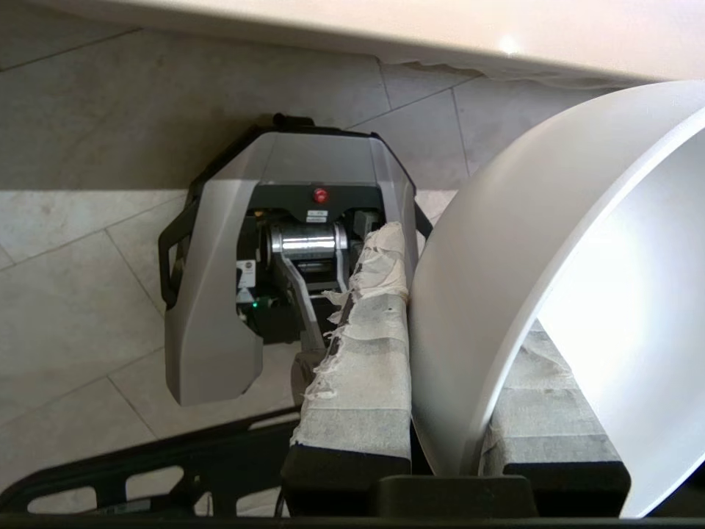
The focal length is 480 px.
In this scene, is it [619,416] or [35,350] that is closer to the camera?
[619,416]

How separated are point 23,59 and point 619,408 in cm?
109.6

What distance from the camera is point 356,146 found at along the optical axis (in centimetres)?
92.2

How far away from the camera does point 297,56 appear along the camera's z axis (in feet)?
3.48

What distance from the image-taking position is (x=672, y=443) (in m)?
0.17

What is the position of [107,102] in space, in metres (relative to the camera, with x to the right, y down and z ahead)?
(-0.481, -0.320, 0.972)

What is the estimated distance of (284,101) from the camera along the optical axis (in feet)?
3.57

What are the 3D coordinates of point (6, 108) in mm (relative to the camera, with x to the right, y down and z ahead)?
(-637, -288, 921)

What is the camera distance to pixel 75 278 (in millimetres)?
1066

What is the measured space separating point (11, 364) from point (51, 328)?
0.11 meters

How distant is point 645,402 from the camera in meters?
0.18

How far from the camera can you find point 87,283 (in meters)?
1.08

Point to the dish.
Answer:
(660, 242)

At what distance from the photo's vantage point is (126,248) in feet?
3.55

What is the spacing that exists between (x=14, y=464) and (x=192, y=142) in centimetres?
86.8

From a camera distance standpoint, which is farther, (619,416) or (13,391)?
(13,391)

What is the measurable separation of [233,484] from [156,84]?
0.90m

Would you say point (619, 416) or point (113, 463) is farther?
point (113, 463)
